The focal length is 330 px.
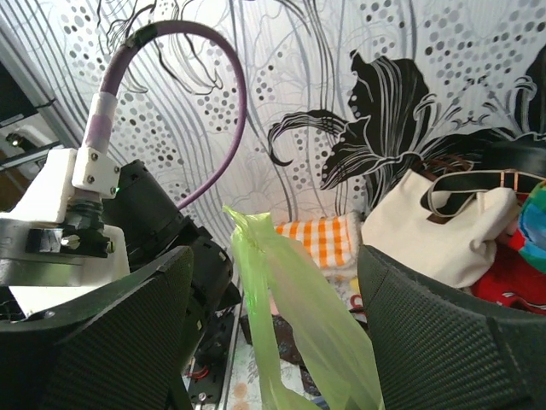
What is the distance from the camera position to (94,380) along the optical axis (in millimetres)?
69

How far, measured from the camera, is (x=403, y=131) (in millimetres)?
721

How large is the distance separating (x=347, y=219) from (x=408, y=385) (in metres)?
0.758

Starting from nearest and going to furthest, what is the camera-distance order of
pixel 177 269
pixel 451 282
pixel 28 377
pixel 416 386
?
1. pixel 28 377
2. pixel 416 386
3. pixel 177 269
4. pixel 451 282

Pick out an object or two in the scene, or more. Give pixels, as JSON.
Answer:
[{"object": "bag", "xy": [281, 290]}]

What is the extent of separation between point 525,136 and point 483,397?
846mm

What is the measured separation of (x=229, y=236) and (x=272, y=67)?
502mm

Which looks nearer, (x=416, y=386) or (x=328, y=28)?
(x=416, y=386)

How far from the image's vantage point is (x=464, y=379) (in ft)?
0.214

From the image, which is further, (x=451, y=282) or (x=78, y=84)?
(x=78, y=84)

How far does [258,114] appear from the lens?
70.9 centimetres

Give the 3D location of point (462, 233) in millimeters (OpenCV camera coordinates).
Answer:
(339, 43, 592)

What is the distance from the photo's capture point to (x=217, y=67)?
2.110 feet

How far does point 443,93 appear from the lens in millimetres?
657

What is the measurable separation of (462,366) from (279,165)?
0.747 m

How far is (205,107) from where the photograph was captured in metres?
0.703

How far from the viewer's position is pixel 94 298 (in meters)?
0.089

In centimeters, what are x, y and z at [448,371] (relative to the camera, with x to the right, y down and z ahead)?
(3.7, 3.4, 7.0)
